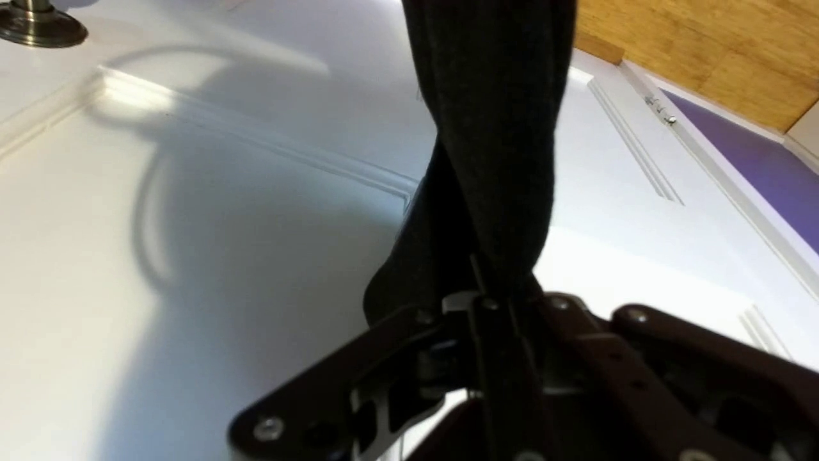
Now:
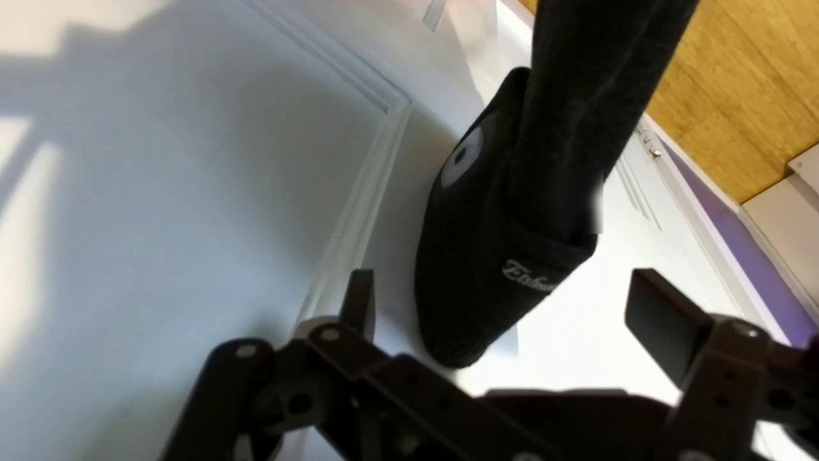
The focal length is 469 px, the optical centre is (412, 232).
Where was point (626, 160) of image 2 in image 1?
[638, 142]
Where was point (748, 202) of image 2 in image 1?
[792, 128]
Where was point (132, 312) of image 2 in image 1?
hidden
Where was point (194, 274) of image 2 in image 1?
hidden
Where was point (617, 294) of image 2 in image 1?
[644, 286]
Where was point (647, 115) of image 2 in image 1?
[660, 77]
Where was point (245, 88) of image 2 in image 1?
[302, 230]
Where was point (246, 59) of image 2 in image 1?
[295, 206]
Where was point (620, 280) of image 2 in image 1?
[646, 271]
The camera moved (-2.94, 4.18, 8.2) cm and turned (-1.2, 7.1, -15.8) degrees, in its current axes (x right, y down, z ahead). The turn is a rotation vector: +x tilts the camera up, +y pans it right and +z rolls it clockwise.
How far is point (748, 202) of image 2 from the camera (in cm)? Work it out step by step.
Same point in image 1: (792, 128)
Lens distortion: small
With the camera's turn undone = (792, 128) rotated by (1.2, -7.1, 15.8) degrees = (719, 218)
Shift in x = 719 - 748 = -29 px
Pixels from centre = 719 - 412 = 307 px
Depth = (focal length * move right - pixels from centre * move ahead) / shift = (469 * (-2.94) - 307 * 8.2) / (-29) = (-1378.86 - 2517.4) / (-29) = -3896.26 / (-29) = 134.4 cm
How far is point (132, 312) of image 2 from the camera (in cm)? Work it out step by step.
Same point in image 1: hidden, so can't triangulate
Estimated depth: about 15.1 cm
